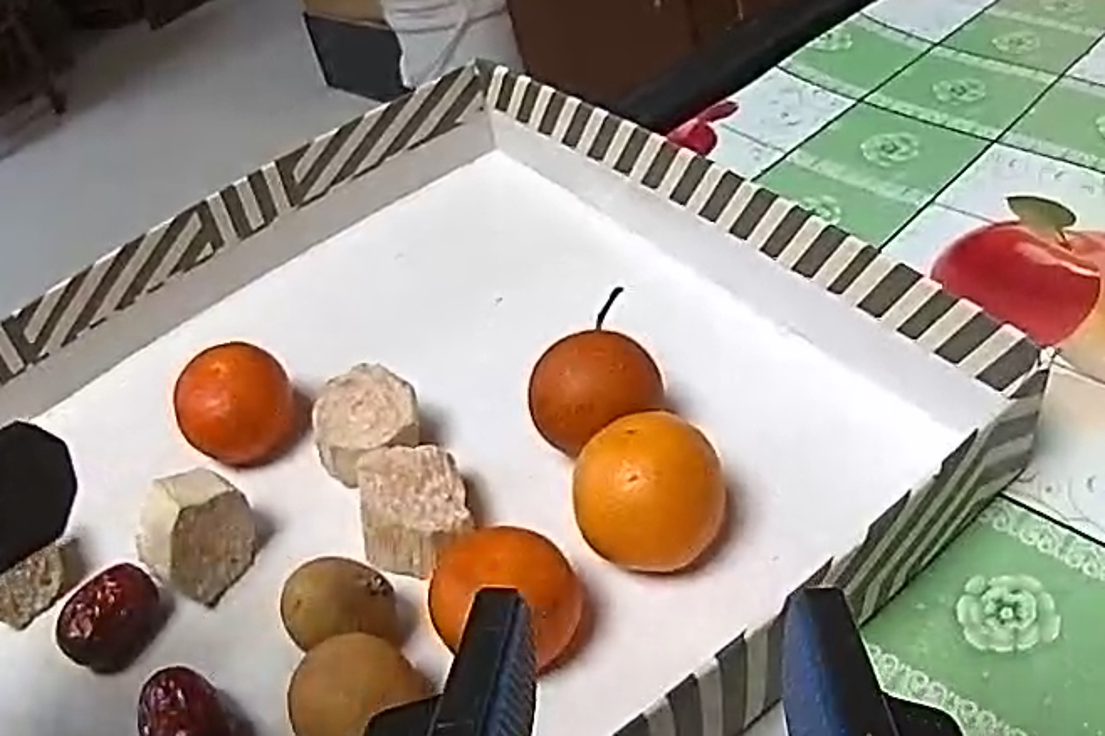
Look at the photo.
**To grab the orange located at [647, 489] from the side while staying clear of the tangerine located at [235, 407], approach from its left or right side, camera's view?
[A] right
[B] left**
A

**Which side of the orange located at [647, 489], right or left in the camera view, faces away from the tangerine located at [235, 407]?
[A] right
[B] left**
A

